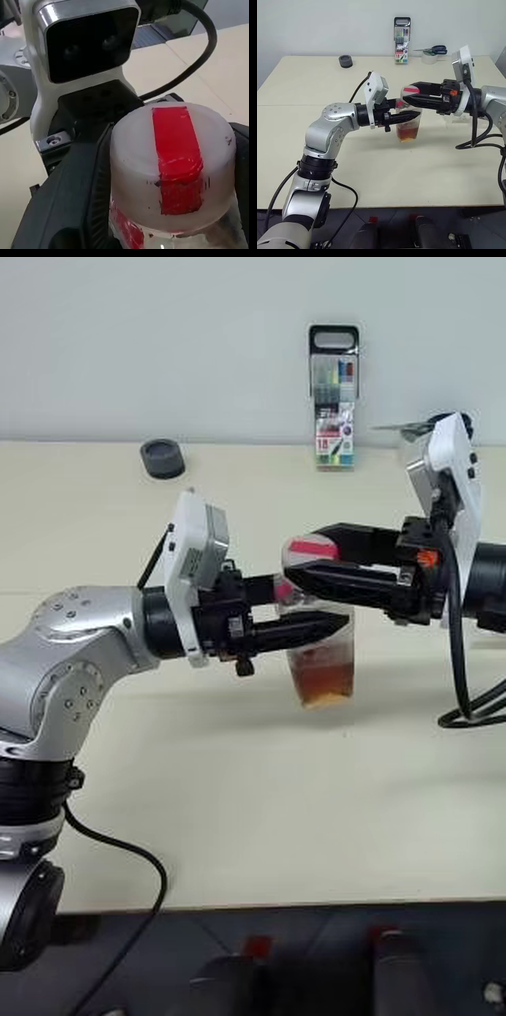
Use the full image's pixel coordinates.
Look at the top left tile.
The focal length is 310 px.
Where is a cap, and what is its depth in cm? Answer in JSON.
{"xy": [173, 151], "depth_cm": 8.2}
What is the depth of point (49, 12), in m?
0.112
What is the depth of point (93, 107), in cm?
14.9
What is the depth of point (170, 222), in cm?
8.4
